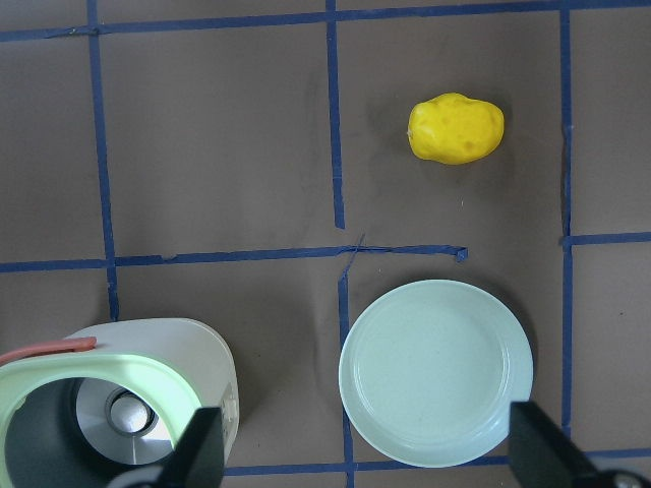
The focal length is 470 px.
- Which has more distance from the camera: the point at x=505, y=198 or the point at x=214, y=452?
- The point at x=505, y=198
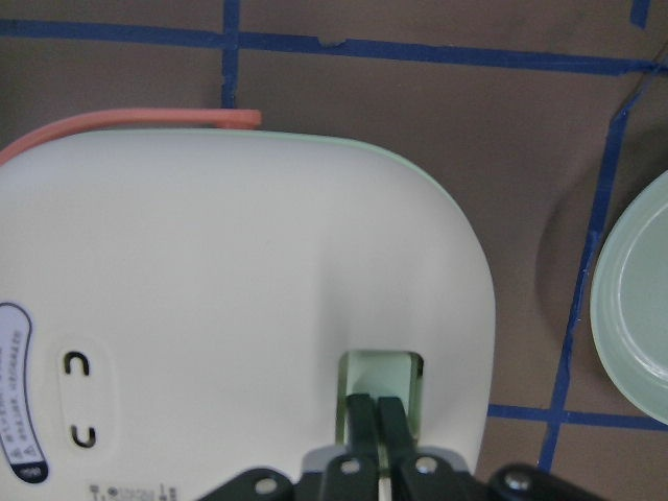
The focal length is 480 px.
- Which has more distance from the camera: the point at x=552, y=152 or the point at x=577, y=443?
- The point at x=577, y=443
